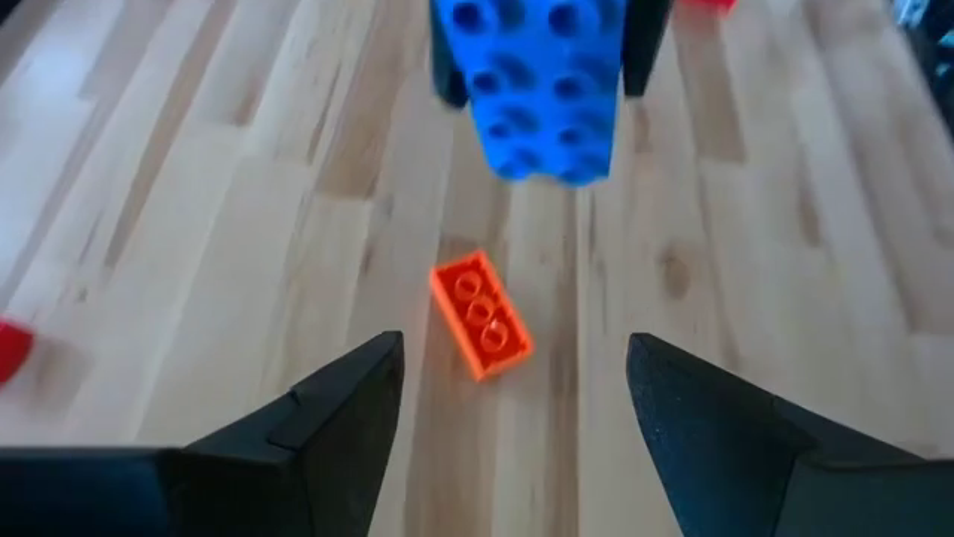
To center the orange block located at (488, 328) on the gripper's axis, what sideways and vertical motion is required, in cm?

0.7 left and 6.1 down

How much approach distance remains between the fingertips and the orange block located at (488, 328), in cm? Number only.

13.6

